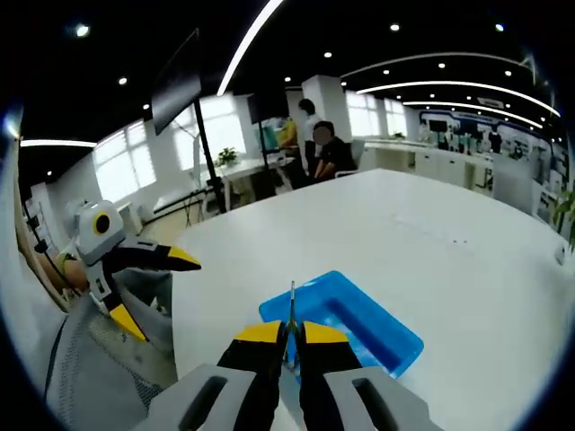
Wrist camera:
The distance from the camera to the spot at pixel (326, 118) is 3.30 meters.
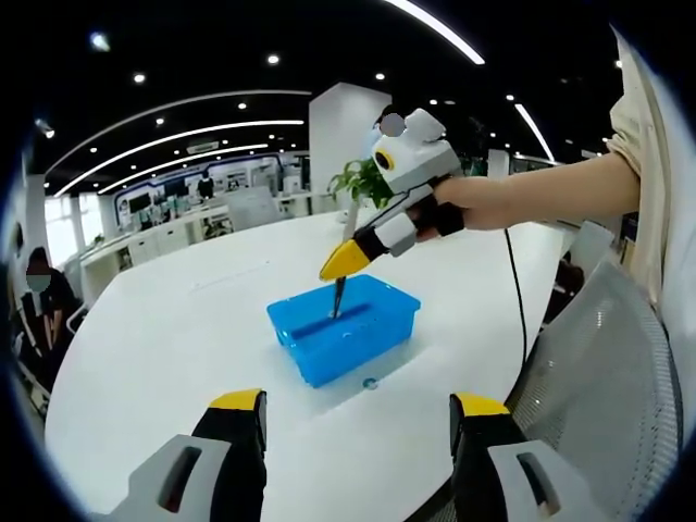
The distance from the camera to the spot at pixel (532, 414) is 0.17 meters.
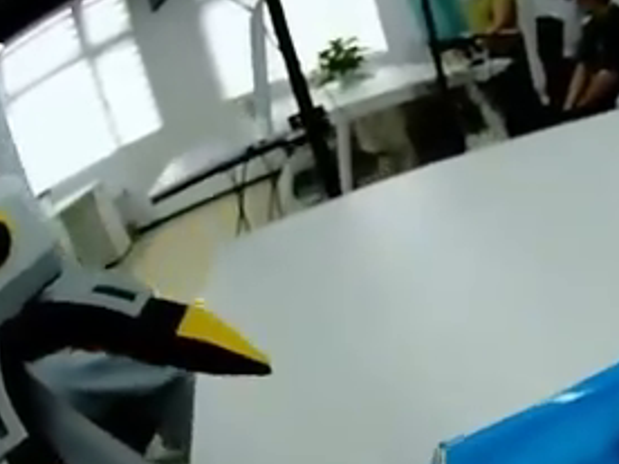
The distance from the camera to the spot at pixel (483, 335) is 0.33 meters.
